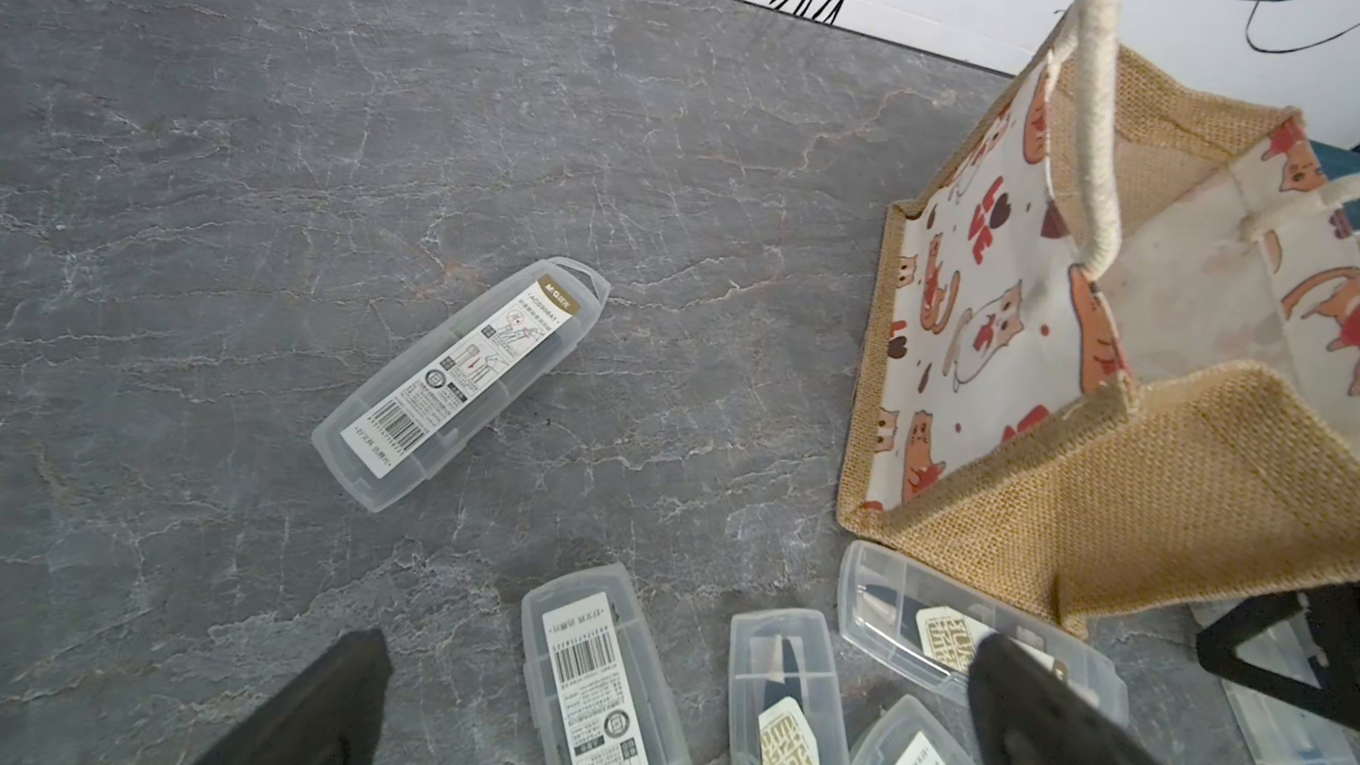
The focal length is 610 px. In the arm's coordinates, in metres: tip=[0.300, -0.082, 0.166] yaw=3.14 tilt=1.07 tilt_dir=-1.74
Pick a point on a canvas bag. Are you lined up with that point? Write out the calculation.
Canvas bag: at (1148, 485)
Going straight down, the gripper lands at: (566, 694)
Gap right in the picture ≈ 0.213 m
Gap up in the picture ≈ 0.064 m
Picture right, in the arm's axes = (cos(yaw), sin(yaw)) = (cos(3.14), sin(3.14)) = (-1.000, 0.002)
Picture up, in the arm's axes = (-sin(yaw), cos(yaw)) = (-0.002, -1.000)
Move = gap right * picture right + gap up * picture up = 0.213 * (-1.000, 0.002) + 0.064 * (-0.002, -1.000) = (-0.213, -0.064) m
Target = tip + move = (0.300, -0.082) + (-0.213, -0.064) = (0.087, -0.146) m
Length of the move = sqrt((-0.213)^2 + (-0.064)^2) = 0.222 m
Lined up (within 0.02 m)? 0.222 >= 0.02, so no
